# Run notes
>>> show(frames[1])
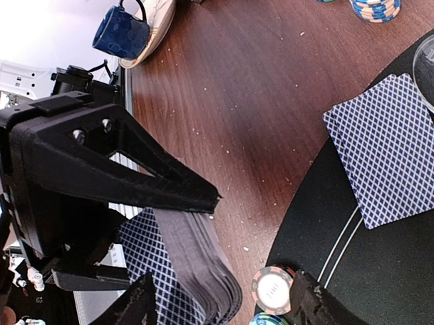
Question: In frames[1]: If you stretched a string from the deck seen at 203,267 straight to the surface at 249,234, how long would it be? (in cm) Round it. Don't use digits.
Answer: thirteen centimetres

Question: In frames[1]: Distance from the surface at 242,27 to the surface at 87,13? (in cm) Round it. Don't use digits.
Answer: forty-six centimetres

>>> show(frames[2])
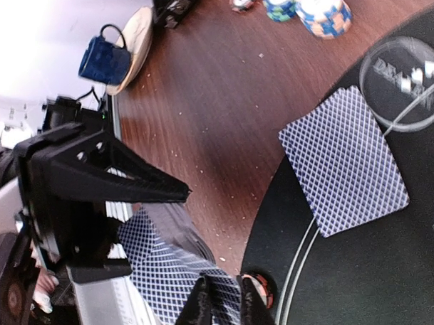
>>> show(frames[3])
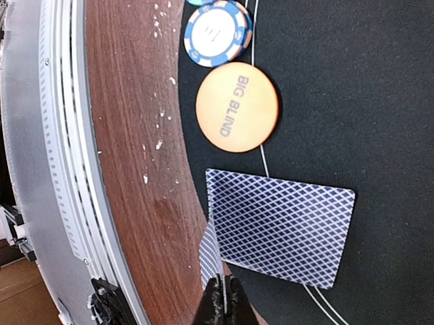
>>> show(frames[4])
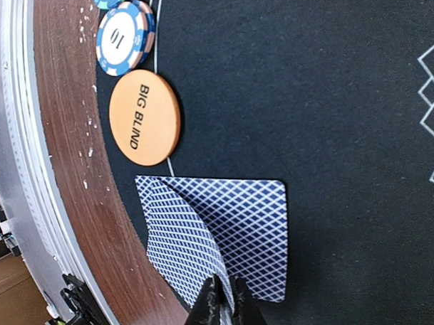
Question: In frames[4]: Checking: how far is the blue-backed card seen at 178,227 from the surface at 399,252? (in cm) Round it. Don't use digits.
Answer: ten centimetres

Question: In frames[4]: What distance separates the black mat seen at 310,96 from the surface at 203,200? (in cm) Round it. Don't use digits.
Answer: seven centimetres

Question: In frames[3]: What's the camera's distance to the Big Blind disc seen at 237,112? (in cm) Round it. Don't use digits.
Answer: thirteen centimetres

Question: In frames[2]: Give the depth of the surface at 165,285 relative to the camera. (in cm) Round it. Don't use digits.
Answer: eleven centimetres

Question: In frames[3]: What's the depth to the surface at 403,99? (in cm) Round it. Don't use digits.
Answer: eight centimetres

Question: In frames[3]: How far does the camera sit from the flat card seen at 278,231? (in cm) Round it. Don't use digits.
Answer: thirteen centimetres

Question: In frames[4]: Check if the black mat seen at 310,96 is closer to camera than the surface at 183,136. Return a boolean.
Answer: true

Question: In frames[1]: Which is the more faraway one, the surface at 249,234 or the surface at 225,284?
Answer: the surface at 249,234

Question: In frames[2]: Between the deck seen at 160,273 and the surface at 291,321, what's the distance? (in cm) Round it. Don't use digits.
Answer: eleven centimetres

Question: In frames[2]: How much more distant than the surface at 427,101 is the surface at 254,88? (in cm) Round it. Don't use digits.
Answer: eleven centimetres

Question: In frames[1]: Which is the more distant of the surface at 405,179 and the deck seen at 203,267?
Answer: the surface at 405,179

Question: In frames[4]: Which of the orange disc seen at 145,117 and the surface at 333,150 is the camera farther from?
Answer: the orange disc seen at 145,117

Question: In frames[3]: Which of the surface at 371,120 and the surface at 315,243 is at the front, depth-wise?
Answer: the surface at 371,120

